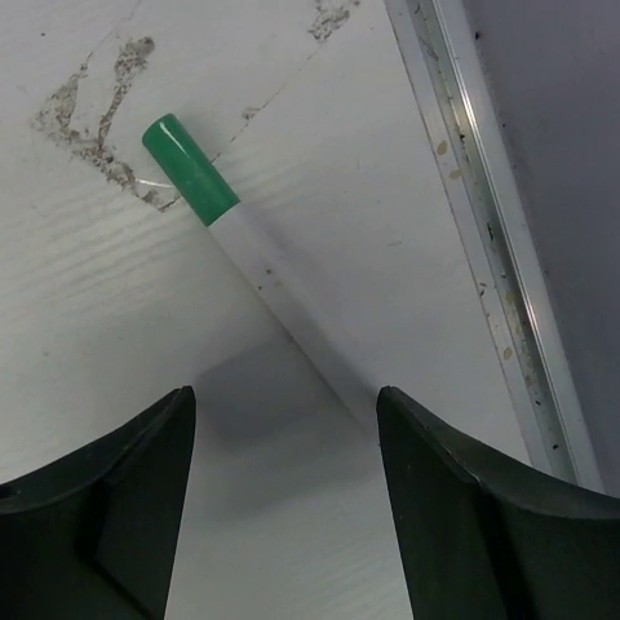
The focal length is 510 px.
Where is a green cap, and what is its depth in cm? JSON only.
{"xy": [208, 194], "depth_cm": 14.5}
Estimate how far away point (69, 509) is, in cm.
6.7
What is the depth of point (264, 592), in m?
0.170
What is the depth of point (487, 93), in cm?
17.1
